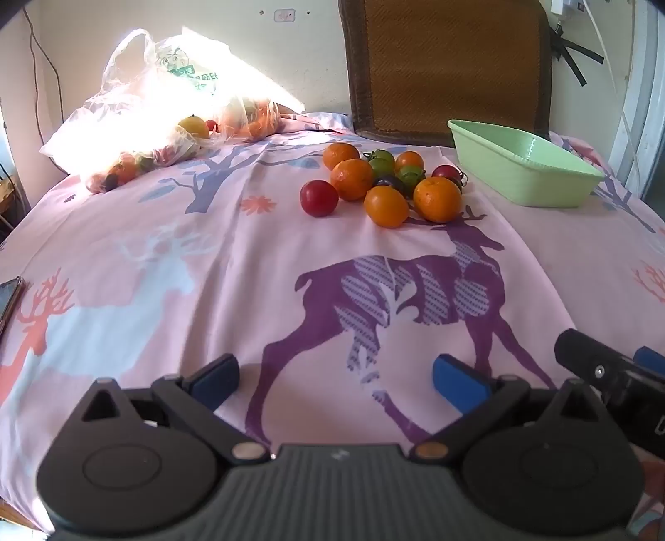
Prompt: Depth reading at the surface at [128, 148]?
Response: approximately 33.8 cm

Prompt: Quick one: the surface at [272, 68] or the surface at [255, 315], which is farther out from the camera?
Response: the surface at [272, 68]

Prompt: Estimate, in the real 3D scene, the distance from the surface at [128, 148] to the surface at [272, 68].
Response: approximately 26.7 cm

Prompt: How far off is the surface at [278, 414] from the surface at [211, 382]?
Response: approximately 3.6 cm

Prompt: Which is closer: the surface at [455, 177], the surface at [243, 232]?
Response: the surface at [243, 232]

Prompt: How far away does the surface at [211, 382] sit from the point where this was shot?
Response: approximately 11.0 cm

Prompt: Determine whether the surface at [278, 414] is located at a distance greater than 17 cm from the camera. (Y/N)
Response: N

